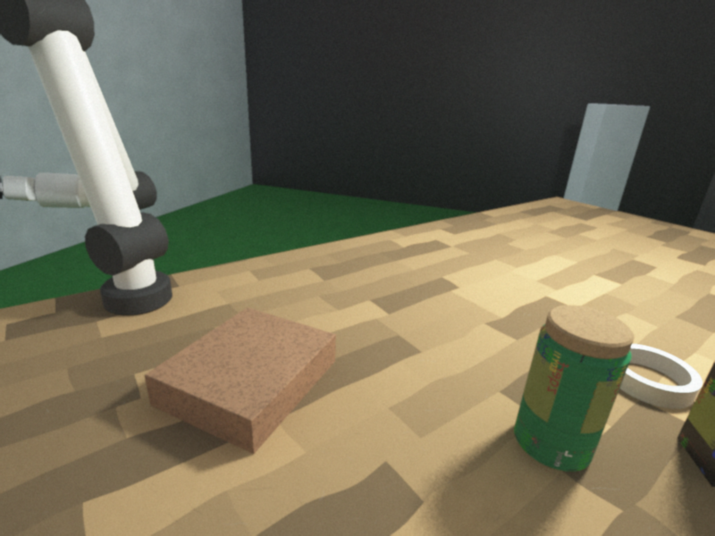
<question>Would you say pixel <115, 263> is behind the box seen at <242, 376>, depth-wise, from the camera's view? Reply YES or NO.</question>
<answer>YES</answer>
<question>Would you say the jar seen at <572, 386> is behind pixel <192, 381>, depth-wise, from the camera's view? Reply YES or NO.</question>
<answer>NO</answer>
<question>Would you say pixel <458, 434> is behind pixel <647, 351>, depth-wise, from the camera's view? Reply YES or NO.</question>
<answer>NO</answer>
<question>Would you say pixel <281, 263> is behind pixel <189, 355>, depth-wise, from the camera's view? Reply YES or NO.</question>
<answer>YES</answer>
